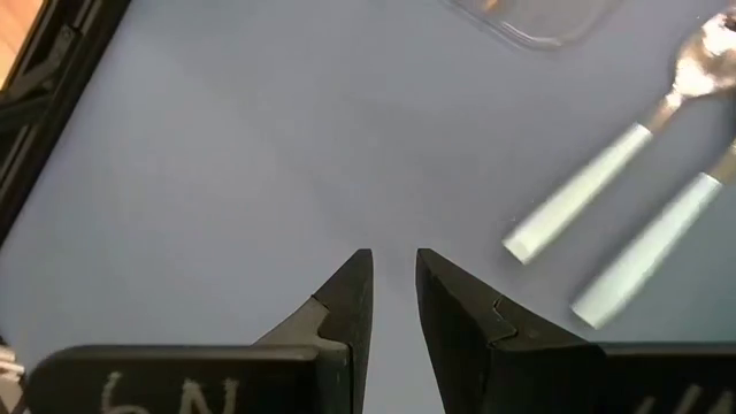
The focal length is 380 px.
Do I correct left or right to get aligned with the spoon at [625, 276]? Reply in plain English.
In the photo, the spoon at [625, 276] is found to the right of the gripper.
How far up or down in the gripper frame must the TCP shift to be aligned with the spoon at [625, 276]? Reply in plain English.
In the gripper's frame, the spoon at [625, 276] sits relative to its pointing line, up or down, at 4.0 cm down.
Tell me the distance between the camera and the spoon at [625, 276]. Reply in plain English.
From where the picture was taken, the spoon at [625, 276] is about 17.9 cm away.
